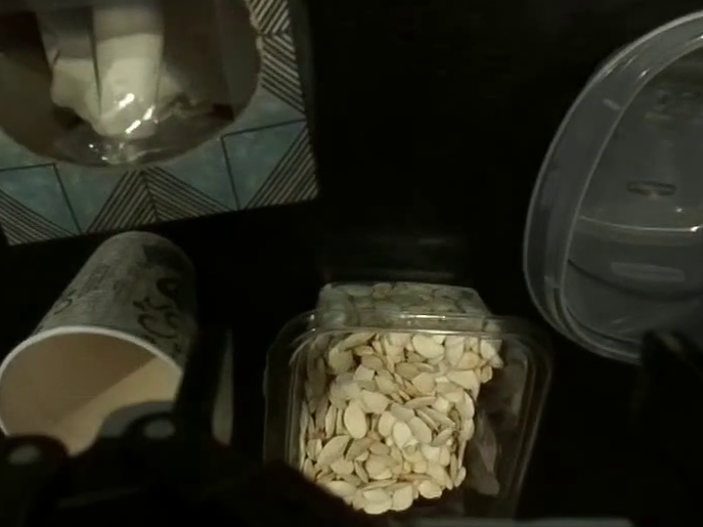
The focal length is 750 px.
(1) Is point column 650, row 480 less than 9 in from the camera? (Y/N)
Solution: N
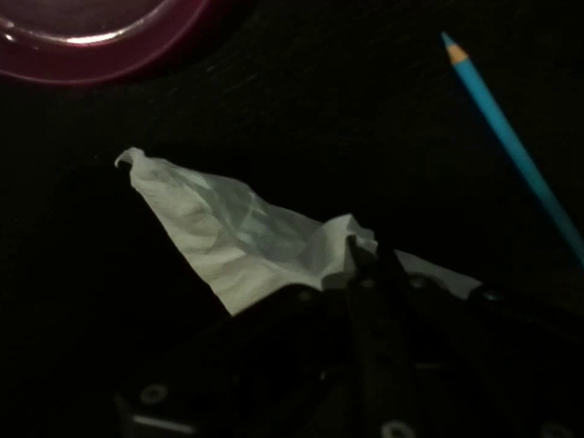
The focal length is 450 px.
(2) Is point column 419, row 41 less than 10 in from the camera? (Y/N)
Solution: Y
